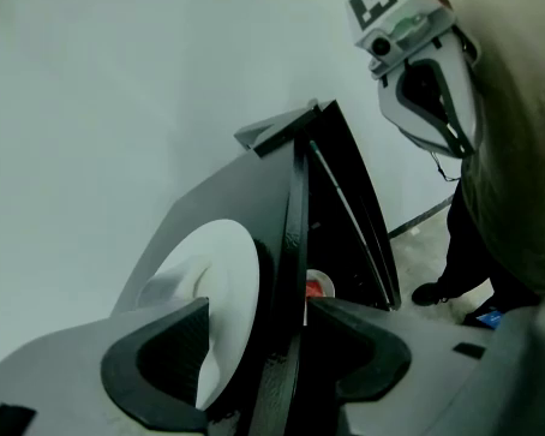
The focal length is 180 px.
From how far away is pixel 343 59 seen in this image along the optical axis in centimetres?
44.4

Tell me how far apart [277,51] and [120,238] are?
2.231ft

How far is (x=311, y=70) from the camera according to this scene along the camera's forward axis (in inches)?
18.15

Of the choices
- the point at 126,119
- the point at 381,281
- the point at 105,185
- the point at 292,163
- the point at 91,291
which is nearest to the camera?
the point at 292,163

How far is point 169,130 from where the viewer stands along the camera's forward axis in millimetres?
493

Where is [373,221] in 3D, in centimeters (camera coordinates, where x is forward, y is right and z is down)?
(35.8, 21.2, 0.8)

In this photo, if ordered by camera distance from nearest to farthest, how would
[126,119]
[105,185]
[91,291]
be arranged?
[91,291], [105,185], [126,119]

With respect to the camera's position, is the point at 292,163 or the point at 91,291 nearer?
the point at 292,163

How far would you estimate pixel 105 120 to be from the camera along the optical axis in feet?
1.22

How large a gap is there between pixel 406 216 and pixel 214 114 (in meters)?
1.11

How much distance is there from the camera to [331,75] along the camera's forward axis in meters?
0.47

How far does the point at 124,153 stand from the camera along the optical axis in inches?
16.34

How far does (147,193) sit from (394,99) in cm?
58.8

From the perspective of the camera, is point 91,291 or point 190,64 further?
point 190,64

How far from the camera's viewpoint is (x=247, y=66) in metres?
0.43

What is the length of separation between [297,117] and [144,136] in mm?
530

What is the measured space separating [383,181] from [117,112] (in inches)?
42.59

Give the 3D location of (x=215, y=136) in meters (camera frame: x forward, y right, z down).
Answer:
(0.539, -0.182, -0.268)

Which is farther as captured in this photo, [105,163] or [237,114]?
[237,114]

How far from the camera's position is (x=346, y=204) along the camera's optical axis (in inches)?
12.24

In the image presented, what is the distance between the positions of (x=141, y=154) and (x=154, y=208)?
0.598ft

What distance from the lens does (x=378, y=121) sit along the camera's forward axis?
595 millimetres

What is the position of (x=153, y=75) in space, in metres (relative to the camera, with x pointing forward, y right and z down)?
(0.383, -0.346, -0.430)
